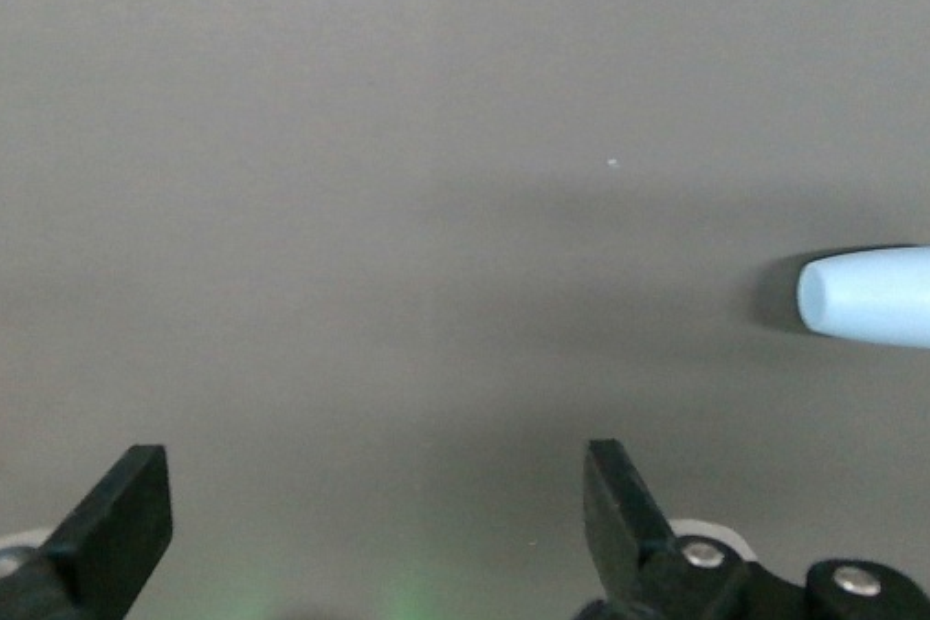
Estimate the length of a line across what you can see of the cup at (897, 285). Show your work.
Real span: about 7.0 cm
Endpoints: (897, 248), (897, 343)
Span in the image = 343 - 248 = 95 px
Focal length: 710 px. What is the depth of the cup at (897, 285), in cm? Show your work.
Depth = focal length * real span / span in the image = 710 * 7.0 / 95 = 52.3 cm
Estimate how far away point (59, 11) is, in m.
0.51
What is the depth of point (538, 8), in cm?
50.6
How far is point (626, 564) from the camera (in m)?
0.12
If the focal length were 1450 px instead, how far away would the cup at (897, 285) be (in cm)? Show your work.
Depth = focal length * real span / span in the image = 1450 * 7.0 / 95 = 106.8 cm
